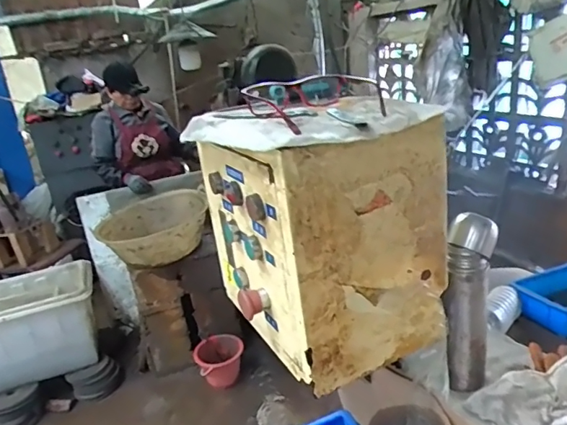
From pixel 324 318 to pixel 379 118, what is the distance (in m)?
0.218

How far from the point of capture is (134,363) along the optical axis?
229.0 centimetres

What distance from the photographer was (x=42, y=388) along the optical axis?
204.5 centimetres

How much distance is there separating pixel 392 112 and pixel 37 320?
1913mm

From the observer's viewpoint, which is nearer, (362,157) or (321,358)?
(362,157)

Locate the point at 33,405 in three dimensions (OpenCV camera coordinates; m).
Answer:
(-1.064, 0.821, 2.053)

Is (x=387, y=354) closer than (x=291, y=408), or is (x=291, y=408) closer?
(x=387, y=354)

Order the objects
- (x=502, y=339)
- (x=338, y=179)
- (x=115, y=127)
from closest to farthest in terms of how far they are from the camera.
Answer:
1. (x=338, y=179)
2. (x=502, y=339)
3. (x=115, y=127)

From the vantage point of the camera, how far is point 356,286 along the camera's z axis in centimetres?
52.4

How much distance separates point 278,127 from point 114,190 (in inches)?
76.95

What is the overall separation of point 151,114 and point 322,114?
226.3 centimetres

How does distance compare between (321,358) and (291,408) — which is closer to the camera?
(321,358)

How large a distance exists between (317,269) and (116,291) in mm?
2170

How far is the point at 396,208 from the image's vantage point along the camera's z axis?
521mm

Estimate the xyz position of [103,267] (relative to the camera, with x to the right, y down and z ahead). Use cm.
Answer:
(-88.8, 27.2, 238.0)

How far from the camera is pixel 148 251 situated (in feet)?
6.729

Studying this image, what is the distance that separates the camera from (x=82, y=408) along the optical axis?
212.9cm

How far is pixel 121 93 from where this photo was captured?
235.6 centimetres

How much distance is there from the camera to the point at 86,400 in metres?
2.147

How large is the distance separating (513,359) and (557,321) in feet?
0.504

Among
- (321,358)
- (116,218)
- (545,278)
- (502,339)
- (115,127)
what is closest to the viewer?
(321,358)

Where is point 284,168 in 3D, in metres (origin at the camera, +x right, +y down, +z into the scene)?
(0.001, -0.041, 0.452)

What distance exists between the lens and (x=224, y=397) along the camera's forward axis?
6.641ft
